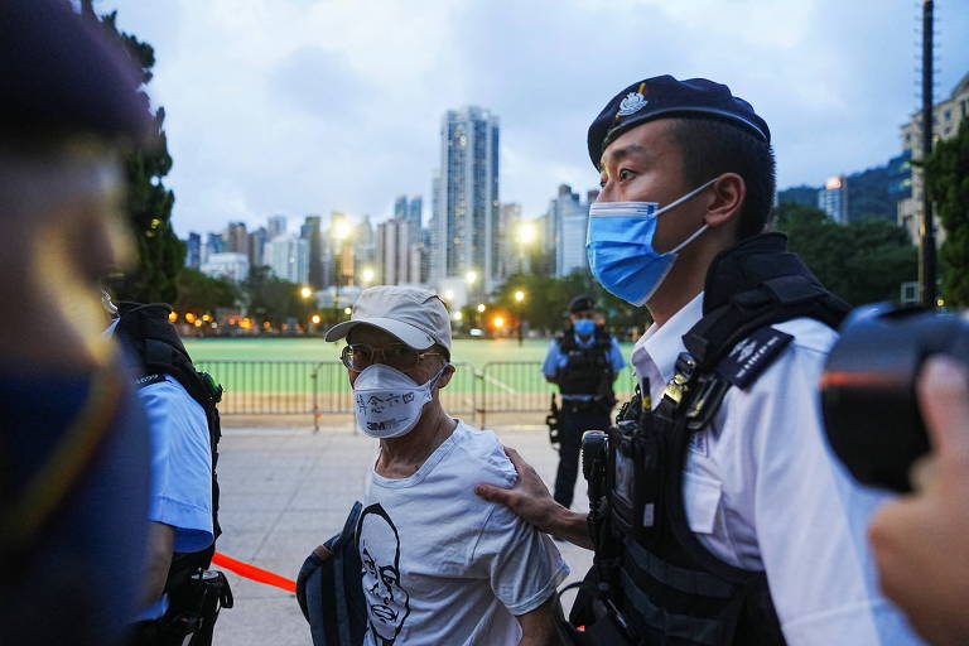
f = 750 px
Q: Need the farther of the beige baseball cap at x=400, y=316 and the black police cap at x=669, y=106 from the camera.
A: The beige baseball cap.
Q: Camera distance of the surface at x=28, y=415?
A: 0.515 metres.
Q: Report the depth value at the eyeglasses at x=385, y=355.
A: 1.334 metres.
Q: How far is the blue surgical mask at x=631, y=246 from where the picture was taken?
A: 0.999 metres.
